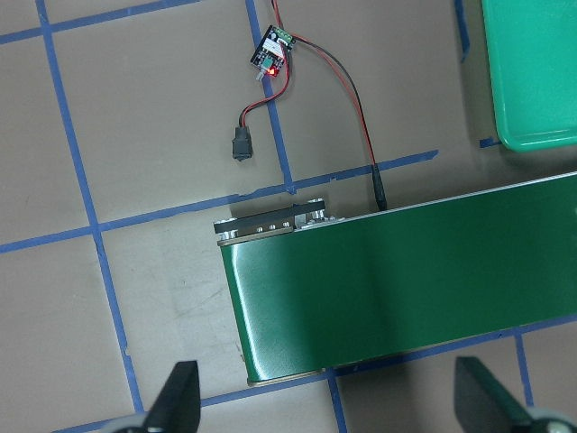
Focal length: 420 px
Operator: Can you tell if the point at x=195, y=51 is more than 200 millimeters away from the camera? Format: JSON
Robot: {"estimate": true}
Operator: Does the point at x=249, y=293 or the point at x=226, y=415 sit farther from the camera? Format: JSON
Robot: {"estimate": "point at x=226, y=415"}
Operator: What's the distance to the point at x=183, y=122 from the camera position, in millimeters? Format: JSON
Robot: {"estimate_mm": 497}
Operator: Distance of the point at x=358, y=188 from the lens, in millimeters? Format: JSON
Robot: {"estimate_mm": 507}
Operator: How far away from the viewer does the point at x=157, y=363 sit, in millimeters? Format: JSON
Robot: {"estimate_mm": 513}
